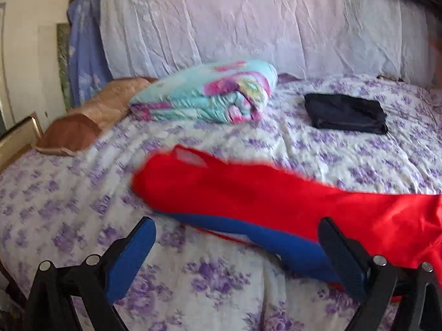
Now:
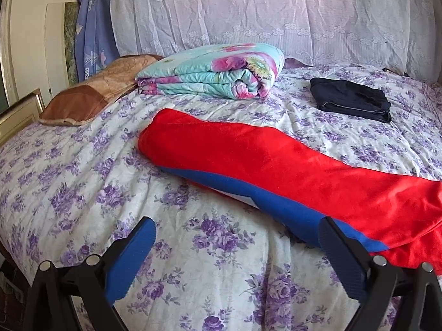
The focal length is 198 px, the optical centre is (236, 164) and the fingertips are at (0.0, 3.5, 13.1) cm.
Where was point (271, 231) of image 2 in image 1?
[266, 271]
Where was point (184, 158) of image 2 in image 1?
[180, 202]
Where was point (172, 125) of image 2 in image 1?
[167, 167]
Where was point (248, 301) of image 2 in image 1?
out of view
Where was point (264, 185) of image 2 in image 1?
[260, 222]
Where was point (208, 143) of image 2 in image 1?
[202, 184]
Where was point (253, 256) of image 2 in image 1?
[249, 296]
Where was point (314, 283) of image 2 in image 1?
[309, 316]
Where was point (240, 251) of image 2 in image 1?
[236, 292]
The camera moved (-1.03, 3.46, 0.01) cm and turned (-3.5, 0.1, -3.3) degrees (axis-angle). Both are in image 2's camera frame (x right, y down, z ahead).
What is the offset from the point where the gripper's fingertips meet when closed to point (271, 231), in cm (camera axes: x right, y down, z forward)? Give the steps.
Match in image 1: (266, 271)
Lens distortion: too large to triangulate
Estimated depth ≈ 19.5 cm
Right of the camera ≈ 3.6 cm
Down from the camera ≈ 7.0 cm
From the fingertips = (right, down, depth) - fingertips = (3.6, 7.0, 19.5) - (0.0, 3.5, 13.1) = (3.6, 3.5, 6.4) cm
Between the fingers? no
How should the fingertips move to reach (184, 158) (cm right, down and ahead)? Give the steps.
Match in image 1: (180, 202)
Lens distortion: small
Corrected for the turn = (180, 202) rotated by (3.5, -0.1, 3.3) degrees = (178, 186)
Parallax in y = 186 - 158 = 28 px
Pixels from centre = 186 - 164 = 22 px
Depth = (focal length × move down - pixels from centre × move ahead) / parallax = (198 × 3.46 - 22 × 0.01) / 28 = (685.08 - 0.22) / 28 = 684.86 / 28 = 24.5 cm
Right of the camera ≈ -6.6 cm
Down from the camera ≈ -0.7 cm
From the fingertips = (right, down, depth) - fingertips = (-6.6, -0.7, 24.5) - (0.0, 3.5, 13.1) = (-6.6, -4.2, 11.4) cm
Between the fingers? no
